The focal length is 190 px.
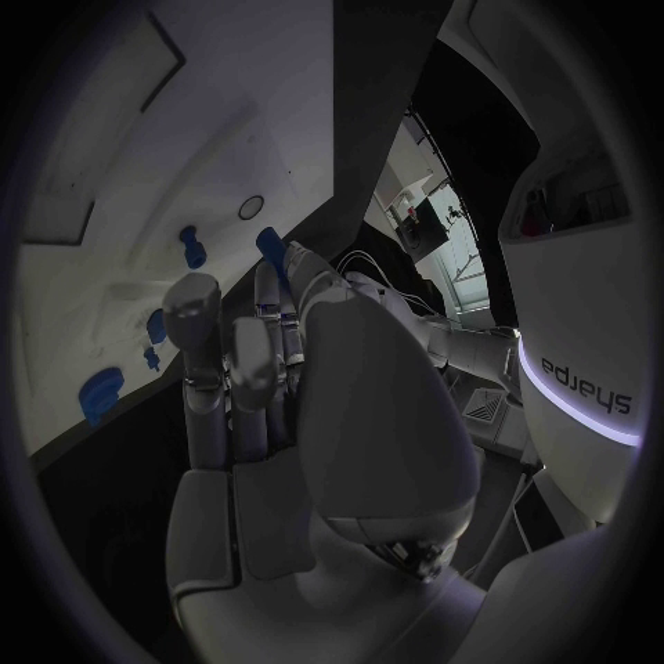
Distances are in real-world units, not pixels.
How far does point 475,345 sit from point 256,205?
1.708ft

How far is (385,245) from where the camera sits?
1356 millimetres

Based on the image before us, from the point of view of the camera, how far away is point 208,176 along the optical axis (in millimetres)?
76

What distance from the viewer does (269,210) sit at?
151mm

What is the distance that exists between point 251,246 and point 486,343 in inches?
20.64

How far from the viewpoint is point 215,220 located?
10.9 cm

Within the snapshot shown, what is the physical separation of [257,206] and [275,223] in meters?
0.05

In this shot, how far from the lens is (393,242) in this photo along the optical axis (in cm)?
140.7

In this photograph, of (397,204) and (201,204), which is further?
(397,204)

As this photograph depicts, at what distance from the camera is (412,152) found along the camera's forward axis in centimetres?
121.5

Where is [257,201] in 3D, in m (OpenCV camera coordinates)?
(-0.055, -0.082, 0.128)

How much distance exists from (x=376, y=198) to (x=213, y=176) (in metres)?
1.63

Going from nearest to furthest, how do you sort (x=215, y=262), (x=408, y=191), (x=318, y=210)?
(x=215, y=262) → (x=318, y=210) → (x=408, y=191)

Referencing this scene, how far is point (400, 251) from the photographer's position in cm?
140.8

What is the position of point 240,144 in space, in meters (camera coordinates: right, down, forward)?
(-0.047, -0.080, 0.074)

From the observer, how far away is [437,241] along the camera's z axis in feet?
4.47

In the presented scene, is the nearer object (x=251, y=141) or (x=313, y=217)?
(x=251, y=141)

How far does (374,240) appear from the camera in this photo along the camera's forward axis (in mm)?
1319

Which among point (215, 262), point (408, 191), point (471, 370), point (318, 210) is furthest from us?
point (408, 191)

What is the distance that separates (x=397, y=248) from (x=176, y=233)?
1.56m

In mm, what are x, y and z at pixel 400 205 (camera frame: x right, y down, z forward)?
(651, -886, 1429)

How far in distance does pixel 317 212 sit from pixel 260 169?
0.14 metres
